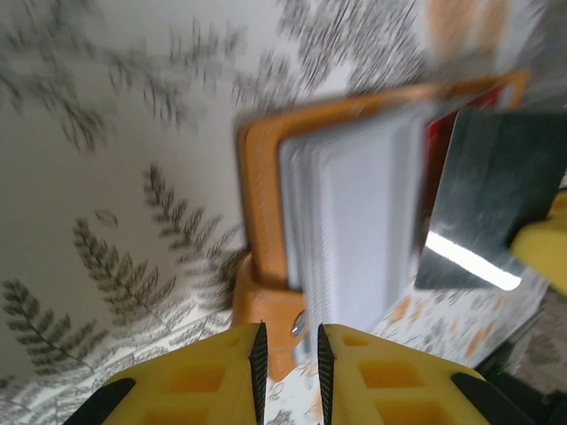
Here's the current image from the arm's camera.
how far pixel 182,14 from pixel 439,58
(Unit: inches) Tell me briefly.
Just about 4.6 inches.
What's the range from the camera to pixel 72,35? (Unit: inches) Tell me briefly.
2.5 inches or so.
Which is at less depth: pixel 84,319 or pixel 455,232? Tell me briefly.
Closer: pixel 84,319
